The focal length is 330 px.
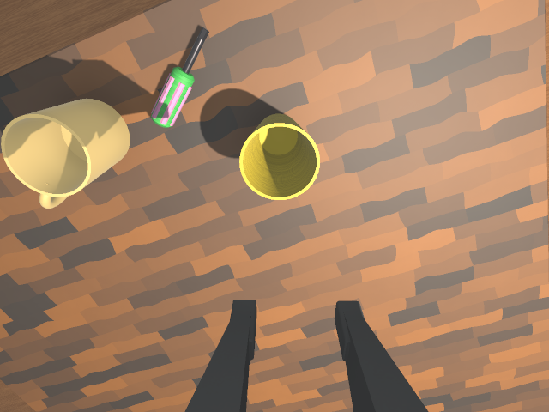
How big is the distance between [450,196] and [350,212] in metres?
0.13

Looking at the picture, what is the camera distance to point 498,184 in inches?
16.36

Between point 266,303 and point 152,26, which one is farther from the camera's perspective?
point 266,303

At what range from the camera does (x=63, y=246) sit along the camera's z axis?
17.93 inches

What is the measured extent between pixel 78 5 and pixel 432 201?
3.260ft

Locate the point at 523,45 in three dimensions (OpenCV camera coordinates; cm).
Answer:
(26.3, -16.8, 34.7)

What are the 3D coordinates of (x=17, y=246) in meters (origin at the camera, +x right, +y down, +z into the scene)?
(-0.349, 0.056, 0.455)

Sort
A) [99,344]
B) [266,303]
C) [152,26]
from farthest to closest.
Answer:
[99,344] → [266,303] → [152,26]

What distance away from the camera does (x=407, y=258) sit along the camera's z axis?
0.46 m

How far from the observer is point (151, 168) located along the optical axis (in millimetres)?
406

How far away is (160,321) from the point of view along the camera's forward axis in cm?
51.5

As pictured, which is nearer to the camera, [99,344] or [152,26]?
[152,26]

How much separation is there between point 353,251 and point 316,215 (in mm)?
78

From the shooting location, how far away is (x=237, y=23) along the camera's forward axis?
33.9 cm

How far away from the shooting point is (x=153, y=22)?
338mm

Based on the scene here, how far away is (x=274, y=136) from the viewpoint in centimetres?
38.5

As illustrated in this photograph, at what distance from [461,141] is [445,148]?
0.061 feet
